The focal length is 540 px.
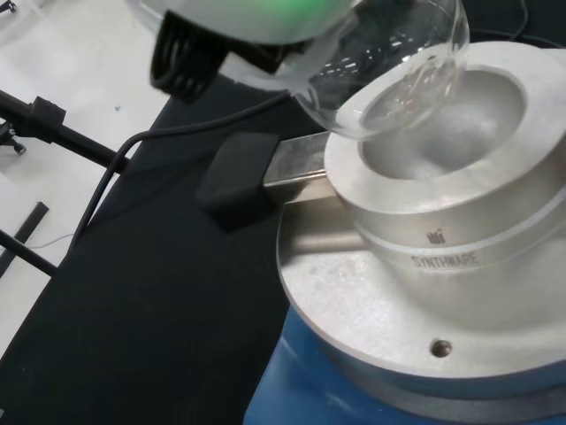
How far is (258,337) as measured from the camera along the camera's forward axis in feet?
1.012

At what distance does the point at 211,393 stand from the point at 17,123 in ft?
1.181

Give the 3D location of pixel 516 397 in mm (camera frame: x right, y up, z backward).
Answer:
(64, -51, -151)

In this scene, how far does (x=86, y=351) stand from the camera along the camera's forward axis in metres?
0.374

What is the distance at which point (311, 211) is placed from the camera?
0.206m

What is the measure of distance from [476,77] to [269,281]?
0.195m

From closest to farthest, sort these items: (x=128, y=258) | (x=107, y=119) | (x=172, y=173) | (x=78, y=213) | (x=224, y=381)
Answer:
(x=224, y=381), (x=128, y=258), (x=172, y=173), (x=78, y=213), (x=107, y=119)

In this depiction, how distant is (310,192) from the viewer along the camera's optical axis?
0.651ft

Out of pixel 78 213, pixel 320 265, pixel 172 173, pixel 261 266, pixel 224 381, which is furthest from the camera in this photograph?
pixel 78 213

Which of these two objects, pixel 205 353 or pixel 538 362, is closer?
pixel 538 362

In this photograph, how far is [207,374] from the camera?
1.010ft

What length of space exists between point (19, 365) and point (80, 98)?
3.079 m

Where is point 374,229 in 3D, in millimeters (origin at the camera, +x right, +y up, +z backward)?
(28, -5, -171)

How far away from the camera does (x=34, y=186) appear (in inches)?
113.65

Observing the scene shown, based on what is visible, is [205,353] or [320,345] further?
[205,353]

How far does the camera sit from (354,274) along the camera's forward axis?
0.181 meters

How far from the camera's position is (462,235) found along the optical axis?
15.3 centimetres

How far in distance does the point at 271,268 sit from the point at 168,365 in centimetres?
8.5

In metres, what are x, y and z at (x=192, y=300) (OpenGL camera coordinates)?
(-0.062, -0.058, -0.358)

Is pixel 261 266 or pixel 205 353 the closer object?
pixel 205 353

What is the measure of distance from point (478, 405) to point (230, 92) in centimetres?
44.1

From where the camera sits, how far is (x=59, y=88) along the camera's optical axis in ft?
11.472
